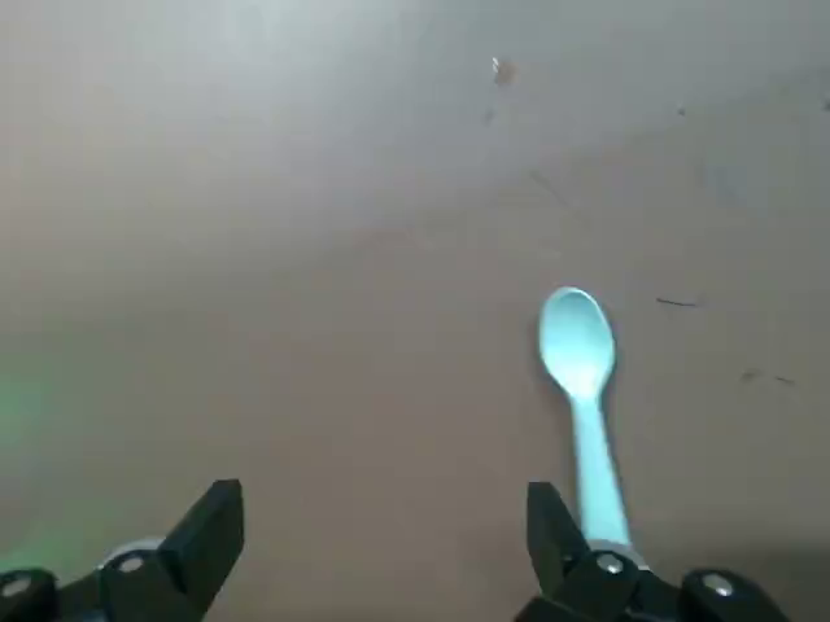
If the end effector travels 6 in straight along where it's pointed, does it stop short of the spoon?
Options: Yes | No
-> No
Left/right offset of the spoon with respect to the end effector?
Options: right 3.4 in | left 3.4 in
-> right 3.4 in
